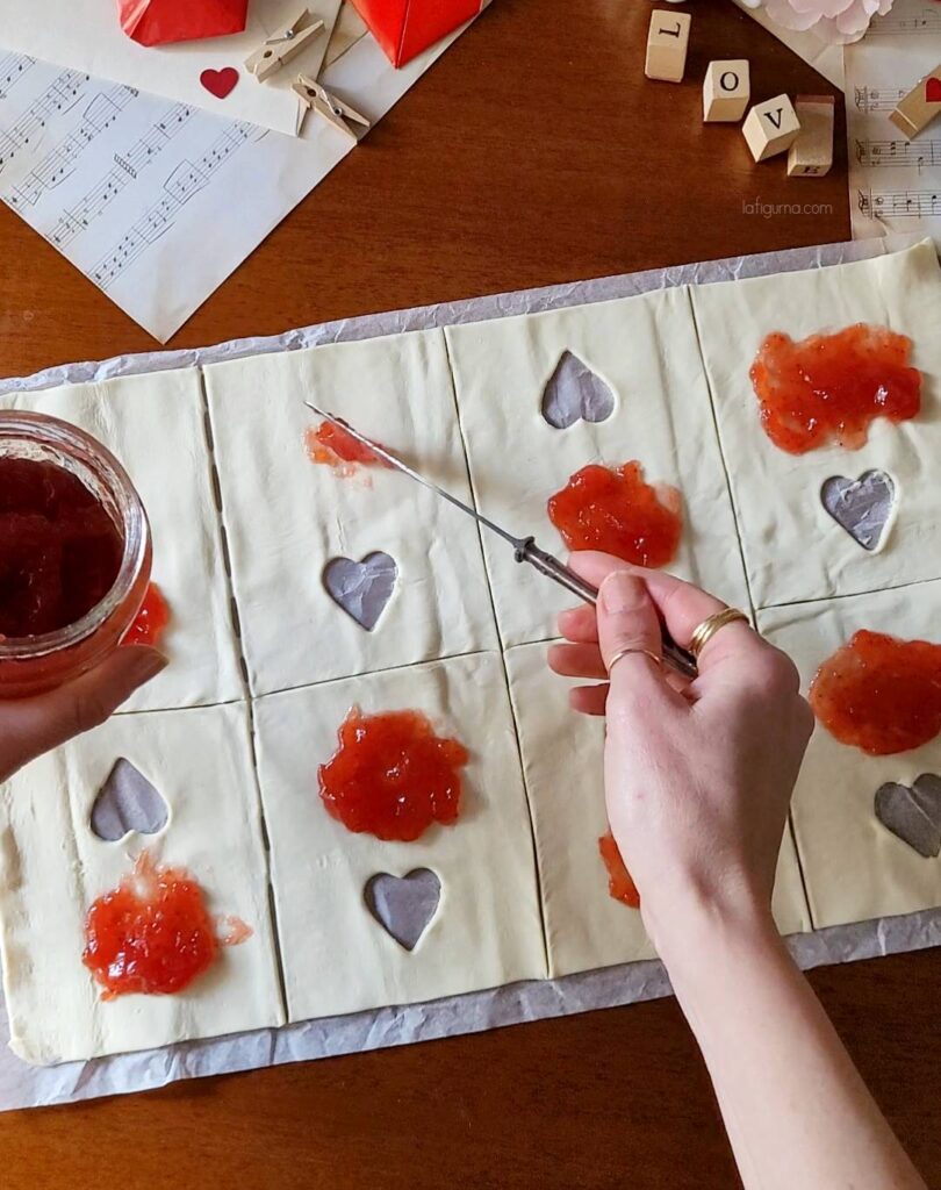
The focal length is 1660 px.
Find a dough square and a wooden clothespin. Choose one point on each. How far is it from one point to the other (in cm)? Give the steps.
Dough square: at (347, 860), depth ≈ 58.0 cm
Wooden clothespin: at (284, 45), depth ≈ 61.8 cm
Difference across the image ≈ 29.9 cm
Depth difference = 61.8 - 58.0 = 3.8 cm
Total distance = √(difference across the image² + depth difference²) = √(29.9² + 3.8²) = 30.1 cm
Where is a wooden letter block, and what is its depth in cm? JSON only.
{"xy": [812, 137], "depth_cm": 62.0}
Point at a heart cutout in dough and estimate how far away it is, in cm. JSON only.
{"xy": [128, 804], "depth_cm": 58.6}
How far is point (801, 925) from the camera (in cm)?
57.9
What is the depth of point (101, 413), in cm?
60.1
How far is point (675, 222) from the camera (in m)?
0.63
